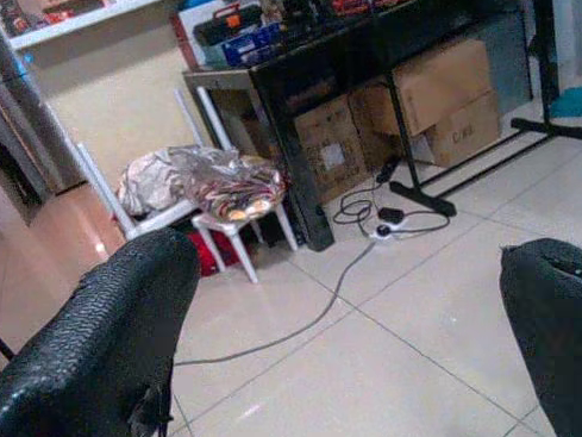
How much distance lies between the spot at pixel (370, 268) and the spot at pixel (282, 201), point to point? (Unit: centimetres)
40.5 centimetres
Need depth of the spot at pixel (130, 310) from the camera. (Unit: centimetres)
7.1 centimetres
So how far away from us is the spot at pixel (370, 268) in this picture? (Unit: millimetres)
1548 millimetres
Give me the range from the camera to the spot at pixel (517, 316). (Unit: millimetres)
92 millimetres
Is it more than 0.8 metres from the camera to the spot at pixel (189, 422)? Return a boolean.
true
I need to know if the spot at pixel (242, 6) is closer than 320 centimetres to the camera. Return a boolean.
true
